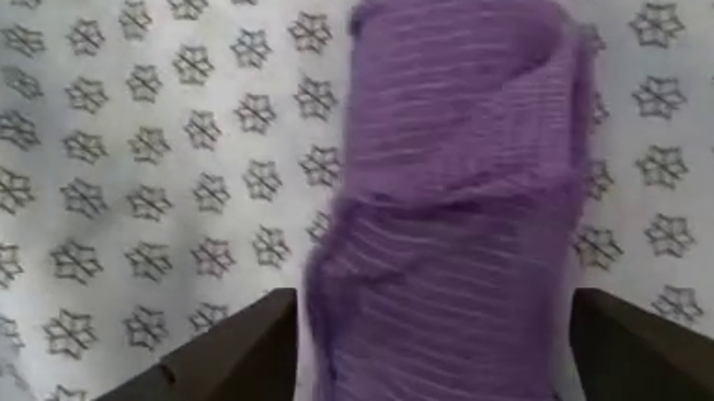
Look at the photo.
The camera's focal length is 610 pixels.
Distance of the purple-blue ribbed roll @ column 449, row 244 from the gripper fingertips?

1.3 centimeters

